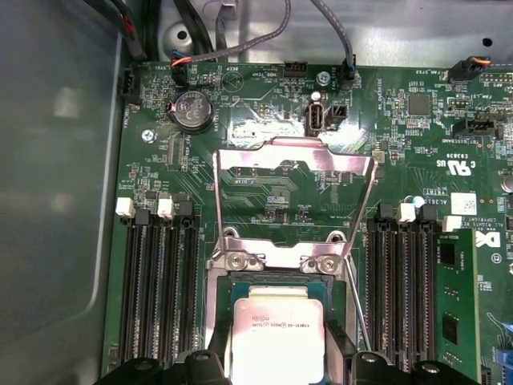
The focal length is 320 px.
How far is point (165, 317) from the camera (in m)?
0.161
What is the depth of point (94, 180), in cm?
15.5
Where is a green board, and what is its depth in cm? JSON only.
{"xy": [287, 204], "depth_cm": 16.7}
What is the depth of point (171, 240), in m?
0.164
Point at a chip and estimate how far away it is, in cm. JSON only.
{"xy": [419, 106], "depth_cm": 17.1}
